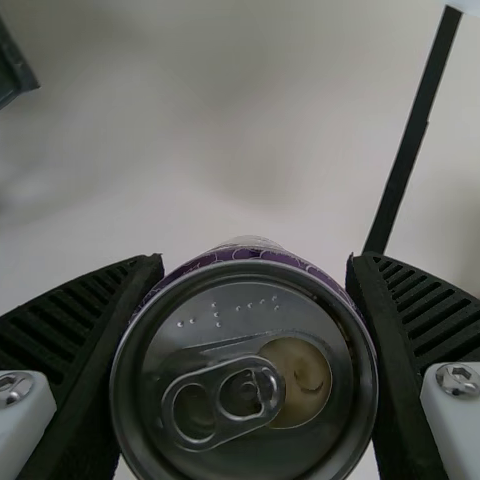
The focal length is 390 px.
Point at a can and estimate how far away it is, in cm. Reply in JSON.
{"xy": [243, 379], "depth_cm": 8.0}
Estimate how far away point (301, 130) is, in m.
0.355
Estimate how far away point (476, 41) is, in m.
0.374
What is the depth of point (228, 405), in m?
0.079
